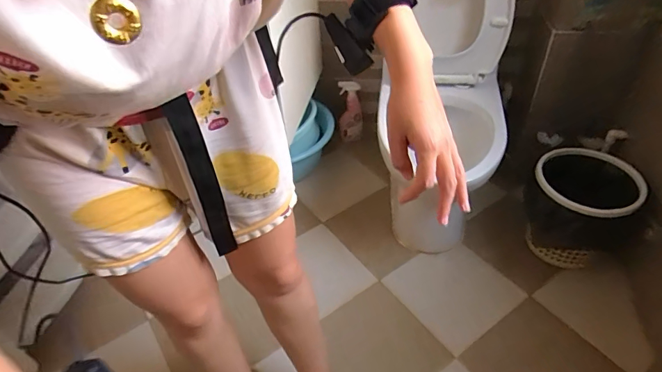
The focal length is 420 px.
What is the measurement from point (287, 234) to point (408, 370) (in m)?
0.556

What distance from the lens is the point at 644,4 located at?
1.067 metres

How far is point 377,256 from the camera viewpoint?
53.61 inches

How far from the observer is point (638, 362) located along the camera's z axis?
1.000m

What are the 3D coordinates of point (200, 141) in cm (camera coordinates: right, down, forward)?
(-15.6, -5.4, 50.6)

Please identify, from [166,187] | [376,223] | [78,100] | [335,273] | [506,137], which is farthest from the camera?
[376,223]

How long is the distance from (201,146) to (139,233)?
147 mm

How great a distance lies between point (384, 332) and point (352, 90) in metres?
0.921

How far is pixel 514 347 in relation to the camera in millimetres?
1074

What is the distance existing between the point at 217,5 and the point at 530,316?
1.103m

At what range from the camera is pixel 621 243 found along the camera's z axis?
1056 millimetres

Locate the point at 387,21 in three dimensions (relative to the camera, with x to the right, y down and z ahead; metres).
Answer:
(0.059, -0.170, 0.432)

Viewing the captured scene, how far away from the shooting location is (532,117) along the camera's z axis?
134.0 centimetres

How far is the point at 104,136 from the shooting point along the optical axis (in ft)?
1.557

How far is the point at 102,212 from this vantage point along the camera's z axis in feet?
1.640

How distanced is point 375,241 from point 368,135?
46.9 centimetres

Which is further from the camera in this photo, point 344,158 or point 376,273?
point 344,158

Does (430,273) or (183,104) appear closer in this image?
(183,104)

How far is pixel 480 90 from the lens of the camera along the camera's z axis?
4.159ft

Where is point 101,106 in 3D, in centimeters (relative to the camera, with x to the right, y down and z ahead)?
(-16.1, -5.6, 29.8)

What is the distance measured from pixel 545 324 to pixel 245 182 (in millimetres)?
902

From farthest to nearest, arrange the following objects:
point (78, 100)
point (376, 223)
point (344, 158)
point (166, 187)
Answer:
point (344, 158) > point (376, 223) > point (166, 187) > point (78, 100)

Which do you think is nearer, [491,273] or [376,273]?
[491,273]
